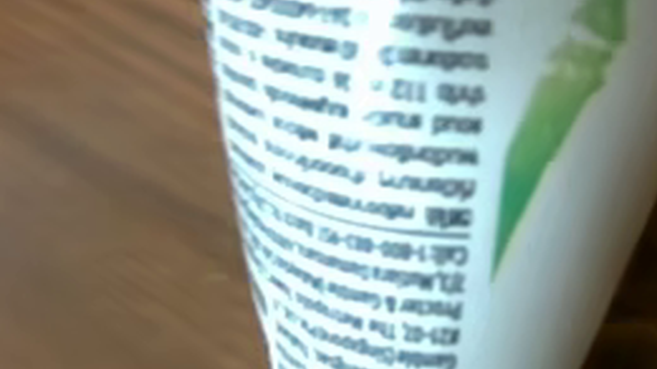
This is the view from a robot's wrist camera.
How far from pixel column 84, row 175 is pixel column 11, row 59 in cm? Number only. 2.9
How far from pixel column 635, row 69 is pixel column 307, row 208 in cm? Number only. 2.6
How far from pixel column 97, row 228 is pixel column 253, row 157 in cm? Number only. 12.4
